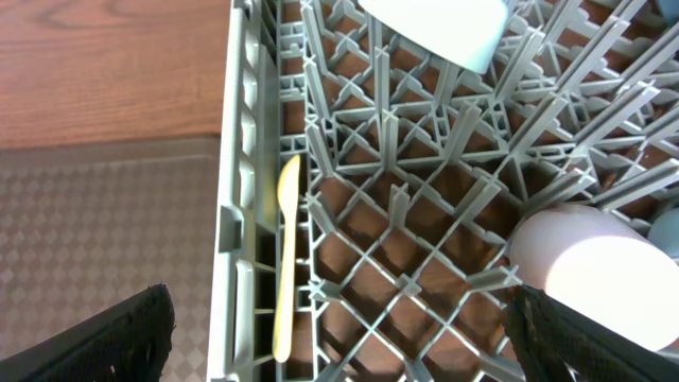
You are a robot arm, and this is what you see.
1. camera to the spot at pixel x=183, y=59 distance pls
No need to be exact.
Approx. 38 cm.
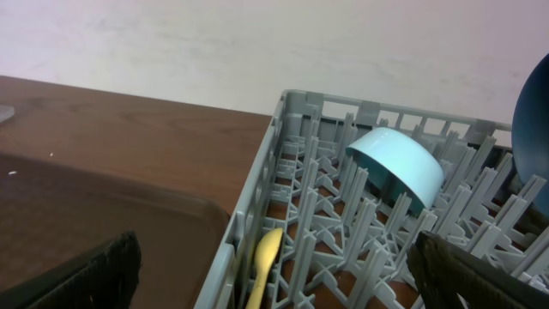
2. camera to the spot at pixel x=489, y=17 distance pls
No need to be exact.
Approx. 48 cm.
